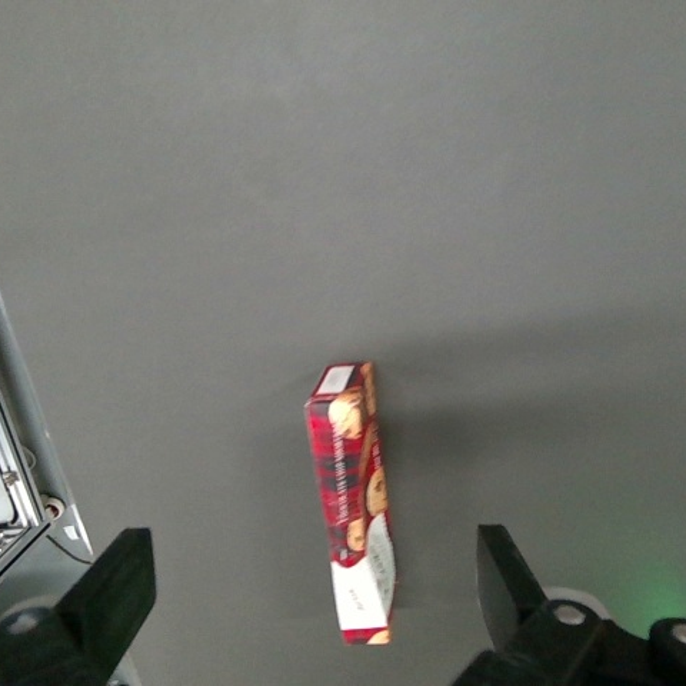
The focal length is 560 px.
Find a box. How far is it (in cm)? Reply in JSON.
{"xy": [342, 420], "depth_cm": 42.5}
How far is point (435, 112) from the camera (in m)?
0.43
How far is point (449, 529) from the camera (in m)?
0.54
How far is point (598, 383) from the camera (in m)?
0.49
